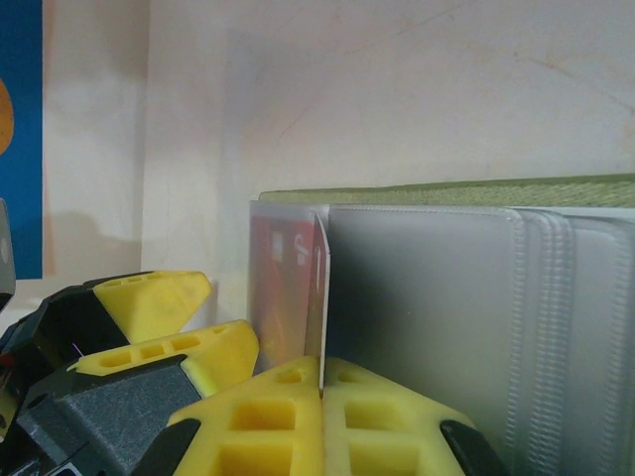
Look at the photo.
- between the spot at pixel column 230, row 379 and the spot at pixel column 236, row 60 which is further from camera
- The spot at pixel column 236, row 60.
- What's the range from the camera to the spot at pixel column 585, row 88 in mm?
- 66 mm.
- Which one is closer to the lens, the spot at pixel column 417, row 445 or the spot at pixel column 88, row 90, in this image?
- The spot at pixel column 417, row 445.
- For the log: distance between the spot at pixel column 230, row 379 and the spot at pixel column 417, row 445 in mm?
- 96 mm.
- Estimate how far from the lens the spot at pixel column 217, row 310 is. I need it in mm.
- 246 mm.
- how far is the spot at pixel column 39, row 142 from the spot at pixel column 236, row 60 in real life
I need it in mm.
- 461 mm.
